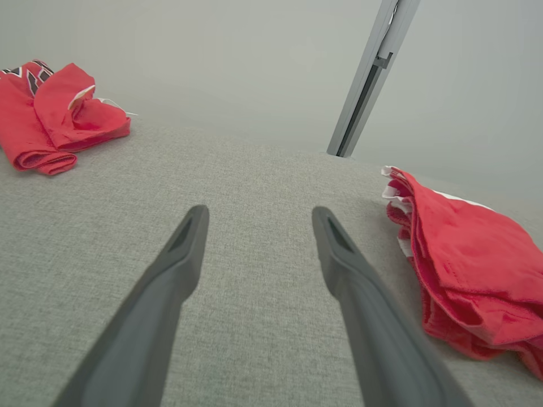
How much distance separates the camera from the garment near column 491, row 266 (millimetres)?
I'd say 185 mm.

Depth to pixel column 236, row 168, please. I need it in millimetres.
The camera is 317 mm from pixel column 236, row 168.

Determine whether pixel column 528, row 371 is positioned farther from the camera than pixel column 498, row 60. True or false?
false

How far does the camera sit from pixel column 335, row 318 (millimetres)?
Around 189 mm.

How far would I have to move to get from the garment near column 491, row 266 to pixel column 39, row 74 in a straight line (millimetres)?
roughly 521 mm

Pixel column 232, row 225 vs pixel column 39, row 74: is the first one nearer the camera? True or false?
true

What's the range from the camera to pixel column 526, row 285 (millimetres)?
Estimated at 175 mm.

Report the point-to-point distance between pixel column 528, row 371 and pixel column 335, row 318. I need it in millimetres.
approx 143 mm

